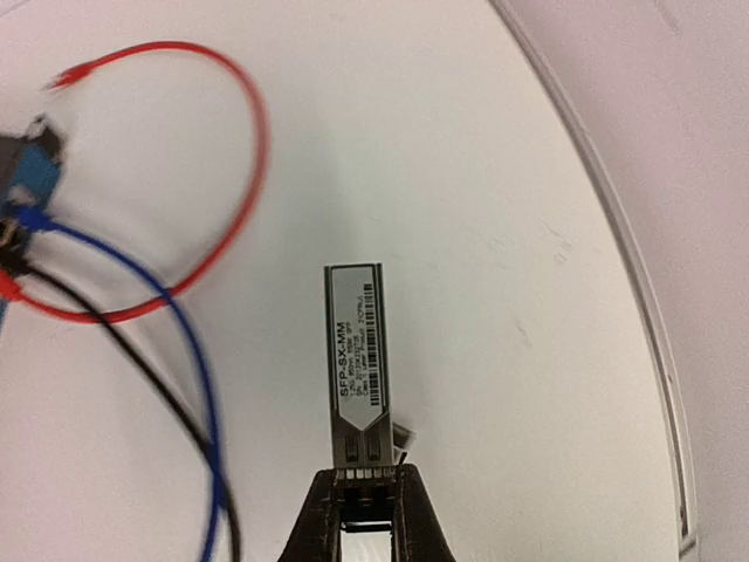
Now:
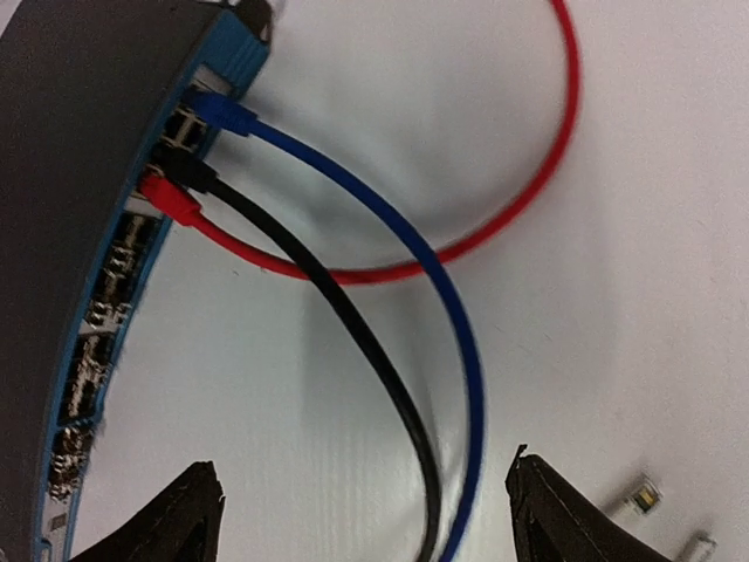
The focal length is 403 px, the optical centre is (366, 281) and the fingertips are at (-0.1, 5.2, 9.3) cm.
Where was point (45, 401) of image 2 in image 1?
out of view
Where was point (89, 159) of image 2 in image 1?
out of view
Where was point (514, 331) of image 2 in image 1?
[238, 330]
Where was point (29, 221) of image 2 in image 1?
out of view
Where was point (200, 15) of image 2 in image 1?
[13, 148]
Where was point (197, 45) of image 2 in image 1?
[9, 172]
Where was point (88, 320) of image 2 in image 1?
out of view
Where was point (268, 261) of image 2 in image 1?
[72, 315]
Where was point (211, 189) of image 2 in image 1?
[30, 272]
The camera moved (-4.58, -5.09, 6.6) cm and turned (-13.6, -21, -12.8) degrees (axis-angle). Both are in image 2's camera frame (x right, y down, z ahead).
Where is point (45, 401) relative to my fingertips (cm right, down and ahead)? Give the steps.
Same point in image 1: out of view, so can't triangulate
Estimated depth ≈ 16.0 cm
Right of the camera ≈ -17.0 cm
Down from the camera ≈ 6.3 cm
Offset = (right, down, depth) - fingertips = (-17.0, 6.3, 16.0) - (-0.1, 5.2, 9.3) = (-16.9, 1.1, 6.7) cm
Would closing now pinch that exact spot? no
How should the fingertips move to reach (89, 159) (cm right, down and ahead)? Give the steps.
Same point in image 1: out of view, so can't triangulate
Estimated depth ≈ 15.3 cm
Right of the camera ≈ -13.0 cm
Down from the camera ≈ -5.7 cm
Offset = (right, down, depth) - fingertips = (-13.0, -5.7, 15.3) - (-0.1, 5.2, 9.3) = (-12.9, -10.9, 6.0) cm
Would closing now pinch that exact spot? no
